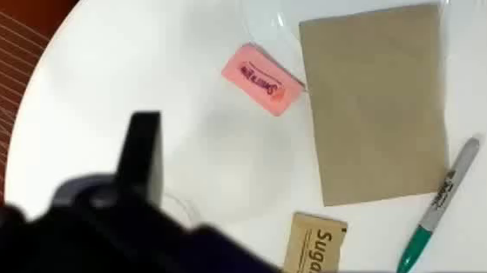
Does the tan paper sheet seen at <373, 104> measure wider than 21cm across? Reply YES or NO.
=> NO
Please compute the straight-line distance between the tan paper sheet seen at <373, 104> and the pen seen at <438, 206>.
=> Approx. 10.5cm
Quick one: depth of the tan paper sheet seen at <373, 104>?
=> Approx. 51.6cm
